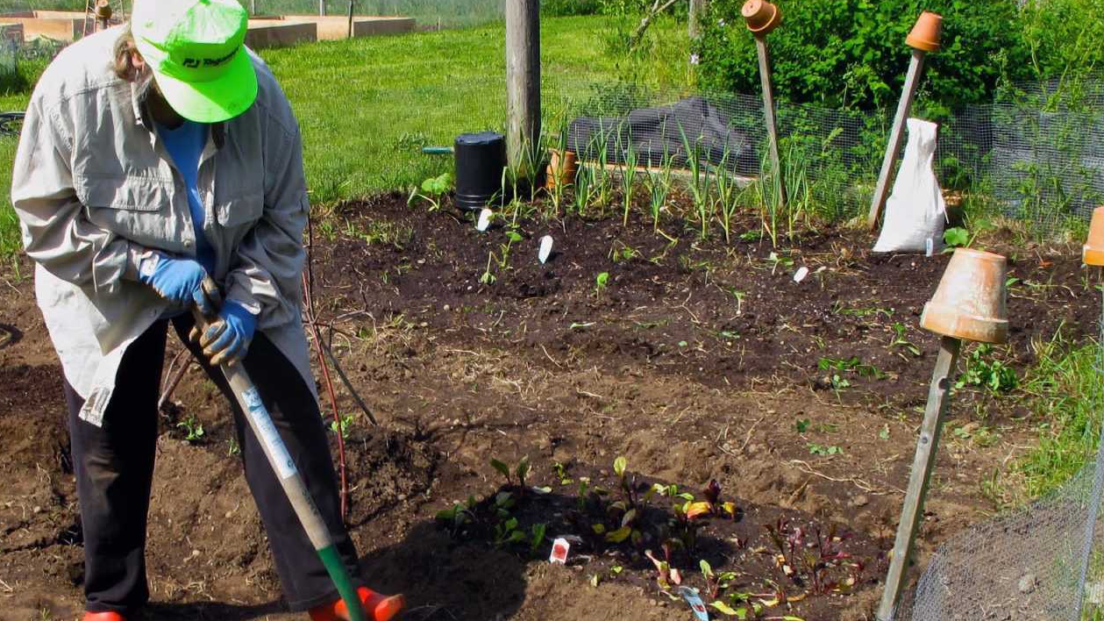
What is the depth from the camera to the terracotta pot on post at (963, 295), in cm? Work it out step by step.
Edge pixels: (964, 247), (964, 341)
Real size across the view ≈ 15.4 cm
Size in pixels = 341 − 247 = 94 px
Focal length ≈ 1410 px
Depth = focal length × real size ÷ size in pixels = 1410 × 15.4 ÷ 94 = 231.0 cm
